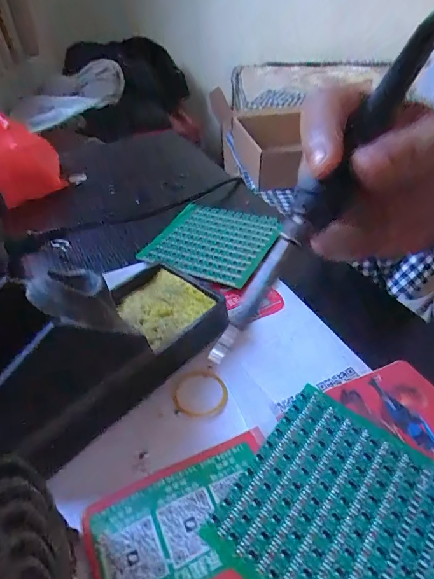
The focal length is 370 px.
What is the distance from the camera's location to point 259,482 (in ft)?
0.570

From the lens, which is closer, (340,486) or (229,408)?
(340,486)

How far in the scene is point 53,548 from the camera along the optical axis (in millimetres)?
159

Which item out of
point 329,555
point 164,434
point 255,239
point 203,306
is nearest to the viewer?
point 329,555

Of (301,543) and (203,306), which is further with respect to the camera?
(203,306)

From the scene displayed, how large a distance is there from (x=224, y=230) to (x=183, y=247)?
4.6 cm

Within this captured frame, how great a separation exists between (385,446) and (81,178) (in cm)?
43.4

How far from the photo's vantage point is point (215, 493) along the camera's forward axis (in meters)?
0.175

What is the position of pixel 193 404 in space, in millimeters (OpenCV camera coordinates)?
(-14, 66, 216)

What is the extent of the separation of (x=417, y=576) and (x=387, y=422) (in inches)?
2.66

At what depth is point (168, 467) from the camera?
0.184 meters

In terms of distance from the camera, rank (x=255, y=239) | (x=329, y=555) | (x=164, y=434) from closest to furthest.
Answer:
(x=329, y=555), (x=164, y=434), (x=255, y=239)

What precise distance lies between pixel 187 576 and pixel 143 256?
0.734 feet

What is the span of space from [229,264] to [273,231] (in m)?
0.062

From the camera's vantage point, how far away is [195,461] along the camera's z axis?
0.613 ft

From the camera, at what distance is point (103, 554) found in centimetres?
15.9

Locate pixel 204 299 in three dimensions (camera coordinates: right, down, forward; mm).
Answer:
(-8, 7, 254)

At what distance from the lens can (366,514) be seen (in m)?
0.165

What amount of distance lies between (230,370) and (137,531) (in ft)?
0.330

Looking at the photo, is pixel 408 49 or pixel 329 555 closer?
pixel 329 555

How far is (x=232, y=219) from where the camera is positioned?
359mm

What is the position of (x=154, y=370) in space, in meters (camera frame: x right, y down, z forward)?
(-0.036, 0.048, 0.219)

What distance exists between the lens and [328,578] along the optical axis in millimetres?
148
